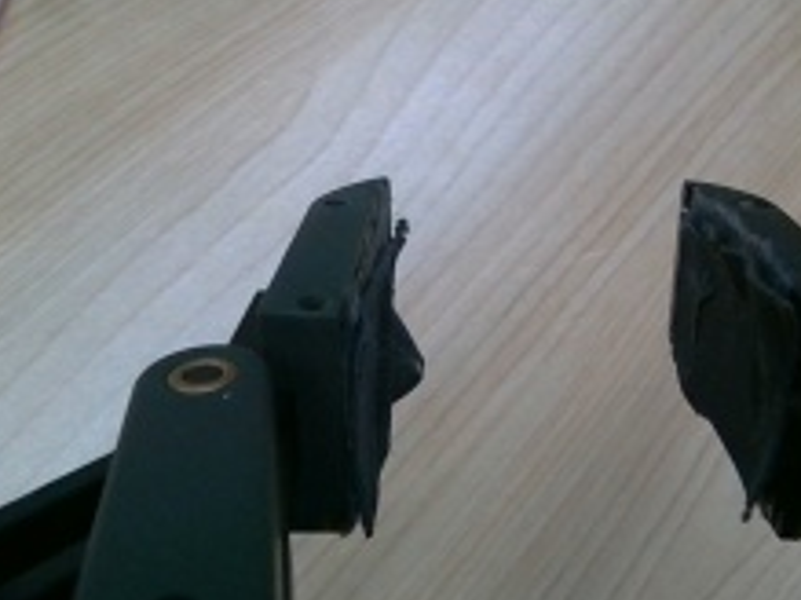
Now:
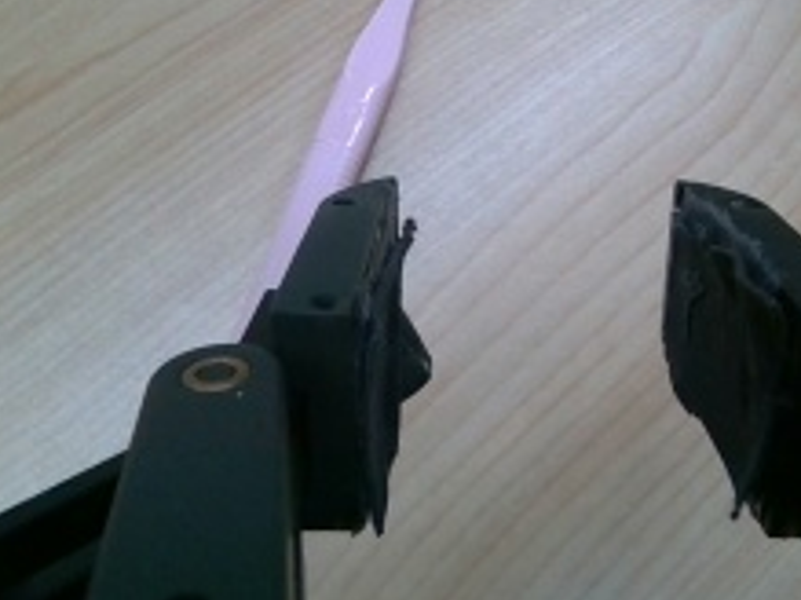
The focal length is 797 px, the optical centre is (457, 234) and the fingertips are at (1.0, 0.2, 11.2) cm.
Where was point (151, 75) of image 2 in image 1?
out of view
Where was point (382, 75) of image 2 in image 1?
out of view
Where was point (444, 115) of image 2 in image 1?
[5, 198]
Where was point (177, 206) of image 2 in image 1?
out of view
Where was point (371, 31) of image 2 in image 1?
out of view
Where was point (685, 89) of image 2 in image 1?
[292, 144]
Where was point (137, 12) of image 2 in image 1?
out of view
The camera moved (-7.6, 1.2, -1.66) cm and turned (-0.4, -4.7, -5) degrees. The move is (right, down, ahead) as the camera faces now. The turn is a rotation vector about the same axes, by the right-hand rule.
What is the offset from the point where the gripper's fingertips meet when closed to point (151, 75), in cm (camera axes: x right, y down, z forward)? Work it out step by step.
Same point in image 1: out of view, so can't triangulate
Depth by eye ≈ 18.5 cm
Right of the camera = (x - centre x) × depth / focal length = (151 - 457) × 18.5 / 797 = -7.1 cm
Down from the camera = (y - centre y) × depth / focal length = (75 - 234) × 18.5 / 797 = -3.7 cm
From the fingertips = (right, down, depth) - fingertips = (-7.1, -3.7, 18.5) - (1.0, 0.2, 11.2) = (-8.1, -3.9, 7.3) cm
Would the fingertips close on that exact spot? no
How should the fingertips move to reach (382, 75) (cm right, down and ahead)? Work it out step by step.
Same point in image 1: out of view, so can't triangulate
Depth by eye ≈ 18.3 cm
Right of the camera = (x - centre x) × depth / focal length = (382 - 457) × 18.3 / 797 = -1.7 cm
Down from the camera = (y - centre y) × depth / focal length = (75 - 234) × 18.3 / 797 = -3.7 cm
From the fingertips = (right, down, depth) - fingertips = (-1.7, -3.7, 18.3) - (1.0, 0.2, 11.2) = (-2.7, -3.9, 7.1) cm
Would the fingertips close on that exact spot? no
